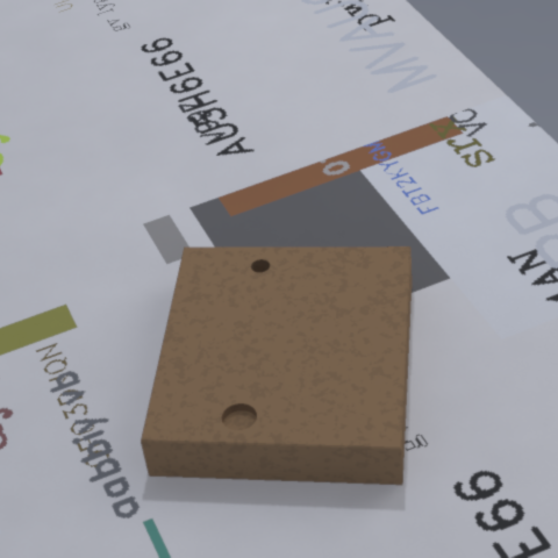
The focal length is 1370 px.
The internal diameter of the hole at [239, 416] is 0.5 inches.
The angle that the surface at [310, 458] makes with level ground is 90°.
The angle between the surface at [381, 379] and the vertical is 90°.
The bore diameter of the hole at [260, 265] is 0.3 inches.
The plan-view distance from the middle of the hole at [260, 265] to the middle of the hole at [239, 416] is 3.0 inches.
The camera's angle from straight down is 47°.
